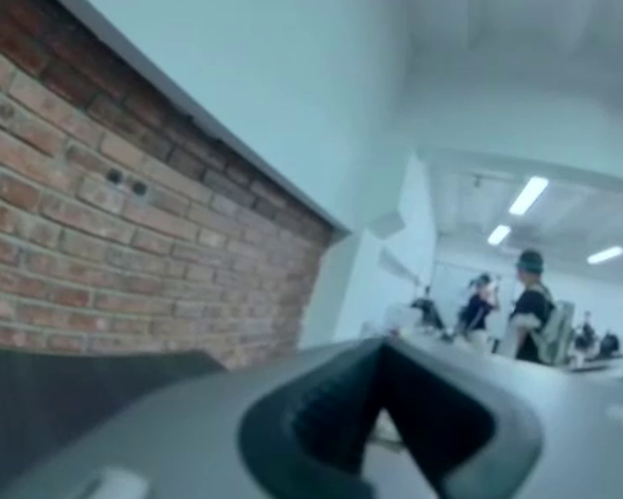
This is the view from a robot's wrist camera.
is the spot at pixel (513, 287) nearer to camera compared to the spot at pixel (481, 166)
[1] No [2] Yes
[1]
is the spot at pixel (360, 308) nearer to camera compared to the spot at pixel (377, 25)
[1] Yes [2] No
[2]
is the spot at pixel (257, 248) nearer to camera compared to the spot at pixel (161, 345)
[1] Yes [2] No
[2]
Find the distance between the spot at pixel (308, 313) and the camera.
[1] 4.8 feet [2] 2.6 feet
[1]
